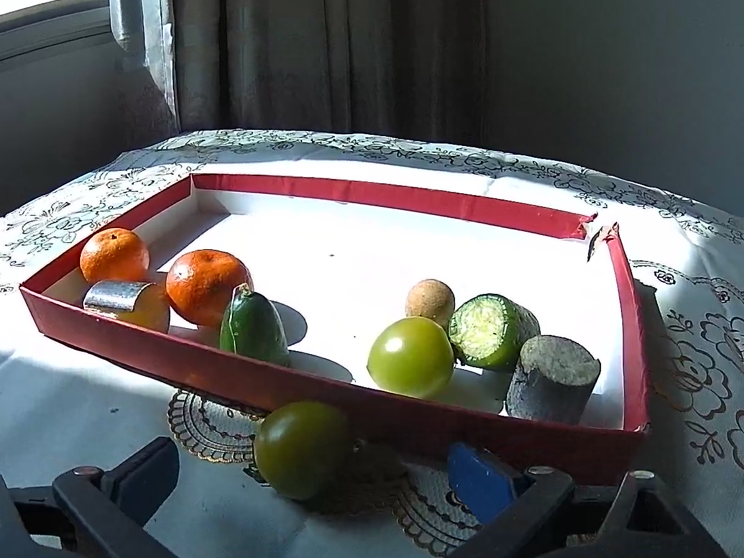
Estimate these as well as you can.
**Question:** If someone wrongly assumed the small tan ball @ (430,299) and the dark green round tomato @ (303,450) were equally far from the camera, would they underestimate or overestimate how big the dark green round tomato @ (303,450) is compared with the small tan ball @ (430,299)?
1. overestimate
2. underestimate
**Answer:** 1.

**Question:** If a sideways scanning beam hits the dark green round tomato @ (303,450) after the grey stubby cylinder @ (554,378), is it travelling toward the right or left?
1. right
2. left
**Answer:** 2.

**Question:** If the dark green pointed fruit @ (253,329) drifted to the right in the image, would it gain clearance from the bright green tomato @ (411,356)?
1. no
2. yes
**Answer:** 1.

